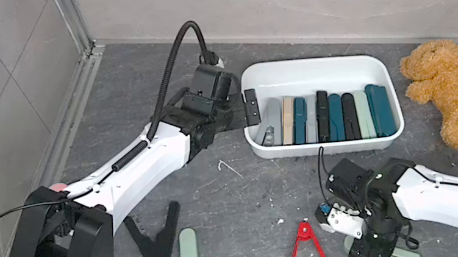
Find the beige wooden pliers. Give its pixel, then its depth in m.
(288, 102), 1.059 m
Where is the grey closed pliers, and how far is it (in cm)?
(311, 105), 105.0 cm
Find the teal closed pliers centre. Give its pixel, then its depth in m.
(299, 130), 1.008 m
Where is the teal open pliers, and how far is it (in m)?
(334, 100), 1.067 m
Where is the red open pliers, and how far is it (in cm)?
(305, 232), 87.3 cm
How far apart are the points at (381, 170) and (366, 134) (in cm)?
35.5
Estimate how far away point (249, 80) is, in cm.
108.7
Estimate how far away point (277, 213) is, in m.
0.921
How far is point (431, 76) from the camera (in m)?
1.080
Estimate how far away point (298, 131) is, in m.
1.007
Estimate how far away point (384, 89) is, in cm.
106.4
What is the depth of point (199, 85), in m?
0.691
